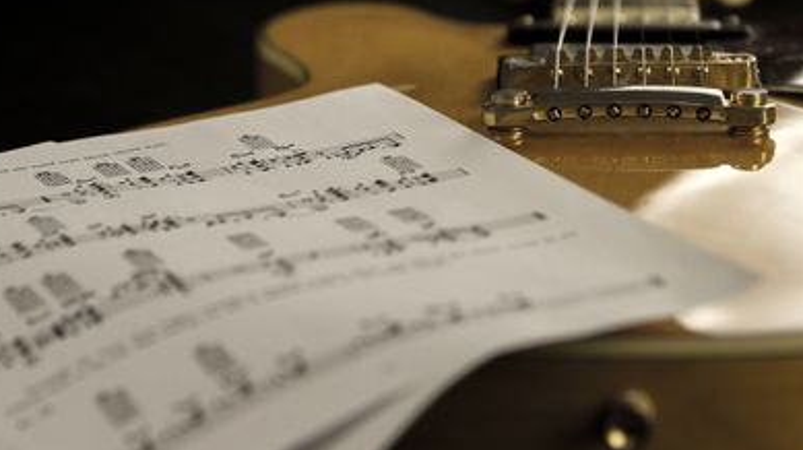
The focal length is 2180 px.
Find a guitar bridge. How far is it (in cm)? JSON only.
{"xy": [628, 91], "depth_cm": 69.8}
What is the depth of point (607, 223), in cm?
60.7
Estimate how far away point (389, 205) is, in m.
0.623
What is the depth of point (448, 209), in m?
0.619
